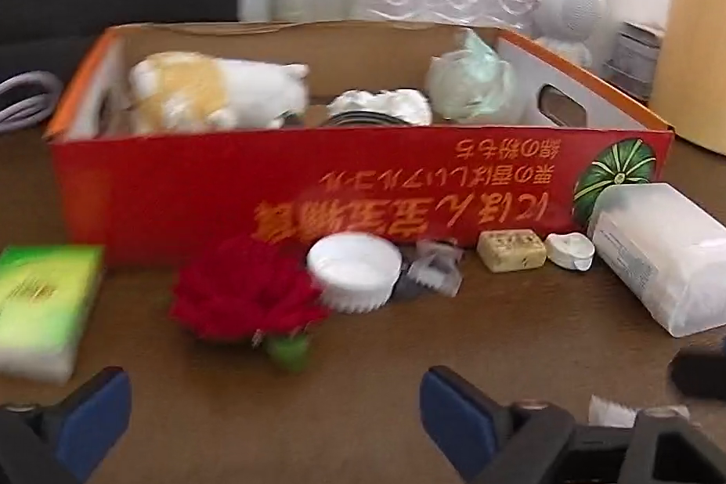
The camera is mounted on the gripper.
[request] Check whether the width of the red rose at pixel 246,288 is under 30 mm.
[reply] no
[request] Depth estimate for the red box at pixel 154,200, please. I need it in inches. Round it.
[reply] 10 in
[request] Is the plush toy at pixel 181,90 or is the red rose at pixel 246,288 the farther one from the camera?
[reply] the plush toy
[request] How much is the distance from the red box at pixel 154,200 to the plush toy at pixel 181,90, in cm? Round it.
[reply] 10 cm
